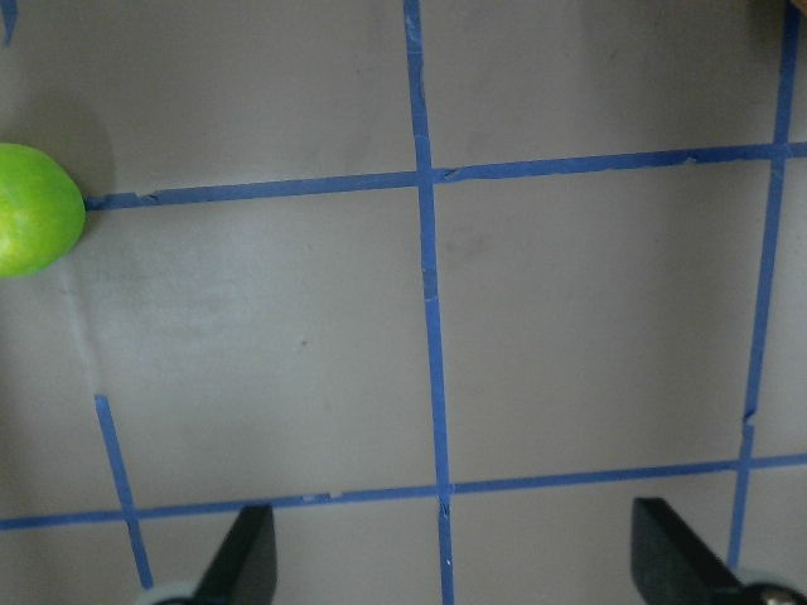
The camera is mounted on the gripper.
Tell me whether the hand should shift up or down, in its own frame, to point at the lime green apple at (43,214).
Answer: up
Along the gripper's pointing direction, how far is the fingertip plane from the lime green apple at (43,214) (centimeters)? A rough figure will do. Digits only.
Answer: 19
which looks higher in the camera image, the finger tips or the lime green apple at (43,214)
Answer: the lime green apple at (43,214)
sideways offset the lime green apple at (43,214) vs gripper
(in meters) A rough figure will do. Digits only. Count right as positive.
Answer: -0.22
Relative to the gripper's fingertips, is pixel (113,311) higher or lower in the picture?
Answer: higher
